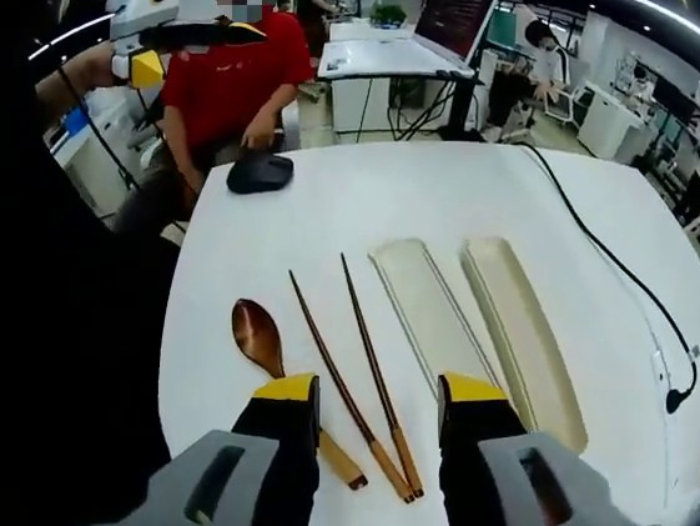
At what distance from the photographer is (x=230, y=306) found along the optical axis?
24.1 centimetres

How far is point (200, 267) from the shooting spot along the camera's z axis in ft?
0.883

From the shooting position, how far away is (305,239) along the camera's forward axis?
0.285 meters

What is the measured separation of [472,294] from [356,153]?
10.56 inches

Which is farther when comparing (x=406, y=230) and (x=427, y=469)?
(x=406, y=230)

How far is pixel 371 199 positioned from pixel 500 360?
23.2 cm

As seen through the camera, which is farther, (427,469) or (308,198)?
(308,198)

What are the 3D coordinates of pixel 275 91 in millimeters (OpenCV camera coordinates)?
(-212, -458, 586)

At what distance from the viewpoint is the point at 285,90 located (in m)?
0.582

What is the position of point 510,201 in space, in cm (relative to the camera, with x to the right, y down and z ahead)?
(22.2, -8.6, 31.1)

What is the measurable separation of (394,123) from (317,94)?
1164 millimetres

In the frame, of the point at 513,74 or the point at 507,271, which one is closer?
the point at 507,271

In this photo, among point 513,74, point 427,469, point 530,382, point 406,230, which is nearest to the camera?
point 427,469

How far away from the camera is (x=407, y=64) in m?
0.353

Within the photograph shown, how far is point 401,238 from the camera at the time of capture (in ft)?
0.917

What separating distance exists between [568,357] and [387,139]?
1978mm

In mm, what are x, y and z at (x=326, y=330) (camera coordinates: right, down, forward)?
(-21, 59, 225)

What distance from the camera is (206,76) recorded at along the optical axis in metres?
0.481

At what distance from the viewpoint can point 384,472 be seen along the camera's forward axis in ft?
0.495

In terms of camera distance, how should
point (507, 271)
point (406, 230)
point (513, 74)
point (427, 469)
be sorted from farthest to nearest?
point (513, 74) → point (406, 230) → point (507, 271) → point (427, 469)

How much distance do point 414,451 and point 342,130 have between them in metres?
2.089

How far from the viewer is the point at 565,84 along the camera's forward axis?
1.118 metres

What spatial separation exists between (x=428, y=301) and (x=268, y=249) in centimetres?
17.5
